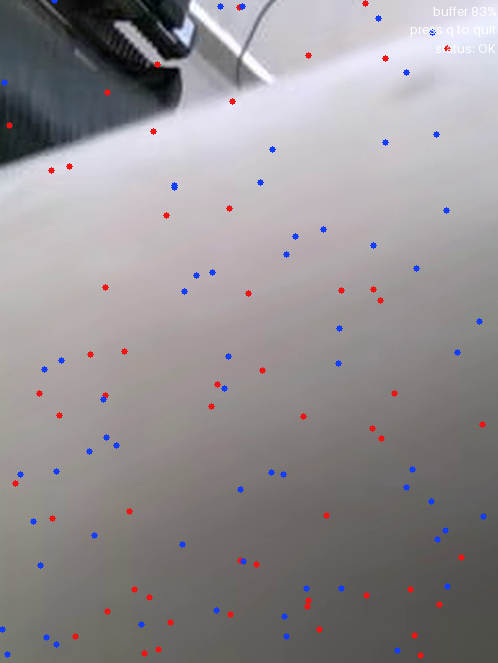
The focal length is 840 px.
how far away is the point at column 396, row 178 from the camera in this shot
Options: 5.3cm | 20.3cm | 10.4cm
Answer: 5.3cm
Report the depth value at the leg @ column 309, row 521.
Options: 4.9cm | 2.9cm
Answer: 4.9cm
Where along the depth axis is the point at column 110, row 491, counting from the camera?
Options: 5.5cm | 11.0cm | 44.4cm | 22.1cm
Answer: 5.5cm
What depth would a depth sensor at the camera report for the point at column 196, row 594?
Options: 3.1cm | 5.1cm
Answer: 5.1cm
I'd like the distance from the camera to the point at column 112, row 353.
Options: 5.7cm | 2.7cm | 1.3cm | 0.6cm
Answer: 5.7cm
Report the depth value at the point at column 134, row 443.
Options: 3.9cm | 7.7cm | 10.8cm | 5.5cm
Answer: 5.5cm
